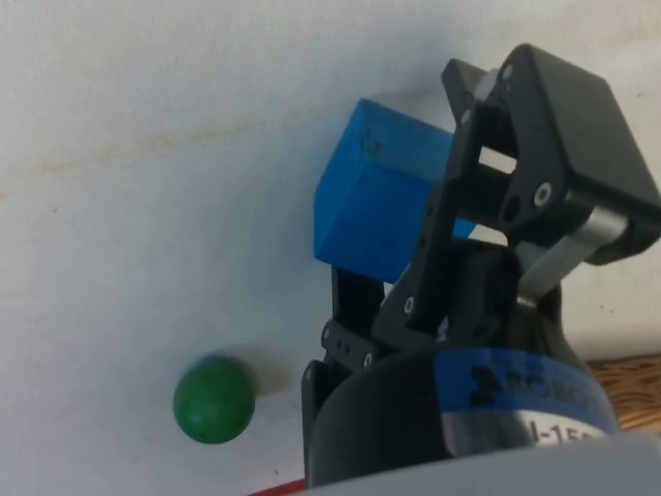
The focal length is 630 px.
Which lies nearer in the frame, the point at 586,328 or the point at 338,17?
the point at 338,17

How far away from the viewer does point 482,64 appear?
24.1 centimetres

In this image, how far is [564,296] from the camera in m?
0.318

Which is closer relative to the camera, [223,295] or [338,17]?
[338,17]

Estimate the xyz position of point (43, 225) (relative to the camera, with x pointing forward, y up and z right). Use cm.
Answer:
(29.0, 1.5, -13.2)

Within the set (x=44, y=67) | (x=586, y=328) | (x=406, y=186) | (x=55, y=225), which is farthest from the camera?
(x=586, y=328)

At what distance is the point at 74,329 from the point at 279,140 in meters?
0.159

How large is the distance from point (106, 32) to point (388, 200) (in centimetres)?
12.2

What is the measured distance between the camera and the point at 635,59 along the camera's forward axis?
241mm

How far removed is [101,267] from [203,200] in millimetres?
66

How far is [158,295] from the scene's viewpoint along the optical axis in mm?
318

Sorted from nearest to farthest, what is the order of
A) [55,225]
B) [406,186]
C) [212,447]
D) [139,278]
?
1. [406,186]
2. [55,225]
3. [139,278]
4. [212,447]

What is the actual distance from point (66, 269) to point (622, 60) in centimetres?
26.1

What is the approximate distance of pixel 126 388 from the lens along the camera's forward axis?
0.363 m

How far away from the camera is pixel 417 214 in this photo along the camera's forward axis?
223 mm

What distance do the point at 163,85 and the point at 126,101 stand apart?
0.68 inches

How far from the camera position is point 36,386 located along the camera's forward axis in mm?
362

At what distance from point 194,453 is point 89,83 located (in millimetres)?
248

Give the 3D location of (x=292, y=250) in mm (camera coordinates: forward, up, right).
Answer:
(300, 4, -19)

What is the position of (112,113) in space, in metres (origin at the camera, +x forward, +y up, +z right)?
(0.255, 0.059, -0.089)

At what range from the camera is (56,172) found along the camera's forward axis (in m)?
0.272

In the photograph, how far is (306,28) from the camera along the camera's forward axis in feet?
0.766

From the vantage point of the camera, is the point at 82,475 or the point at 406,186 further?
the point at 82,475
